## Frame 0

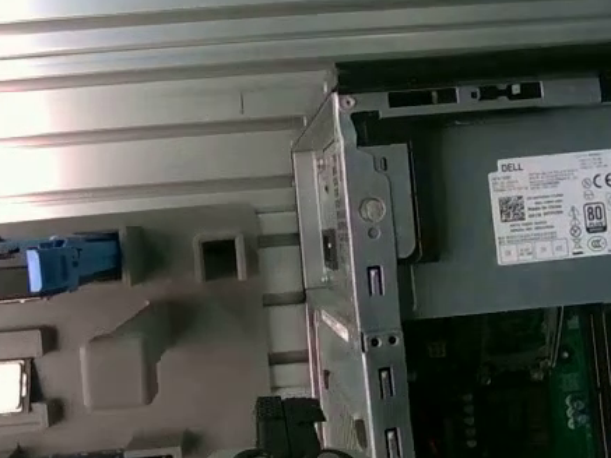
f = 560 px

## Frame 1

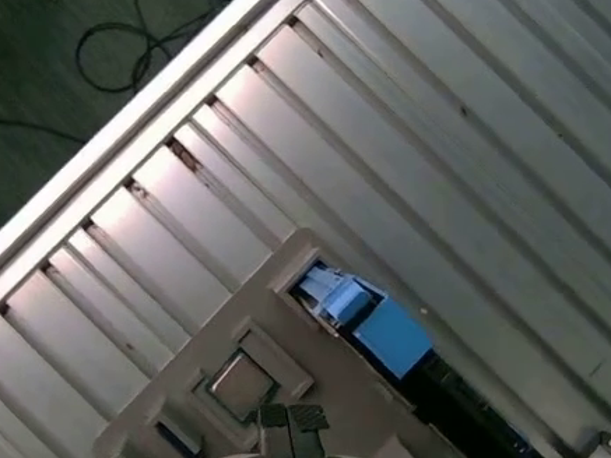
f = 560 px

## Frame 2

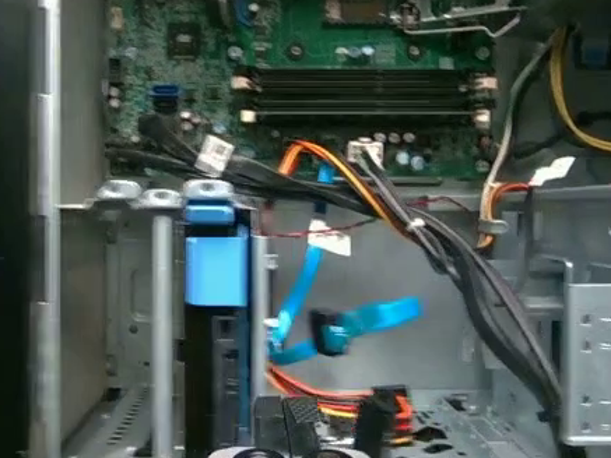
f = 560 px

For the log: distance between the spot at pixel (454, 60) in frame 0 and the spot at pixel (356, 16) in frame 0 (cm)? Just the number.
18.9

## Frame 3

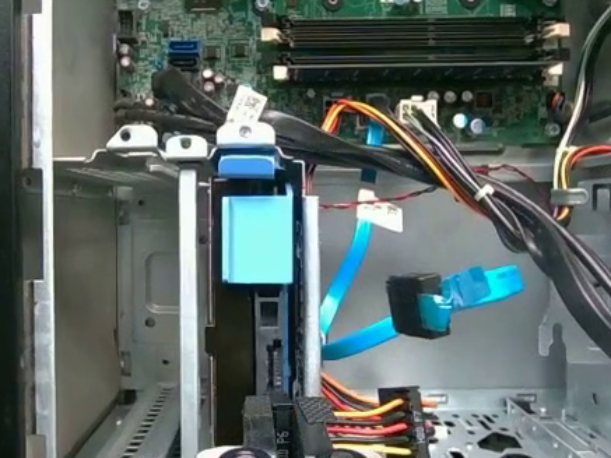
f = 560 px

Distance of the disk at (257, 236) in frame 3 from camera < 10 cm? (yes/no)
No.

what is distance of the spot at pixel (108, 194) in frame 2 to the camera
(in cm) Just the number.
20.3

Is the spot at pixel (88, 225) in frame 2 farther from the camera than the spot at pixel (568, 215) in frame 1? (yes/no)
No.

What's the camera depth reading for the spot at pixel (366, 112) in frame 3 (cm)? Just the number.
26.8

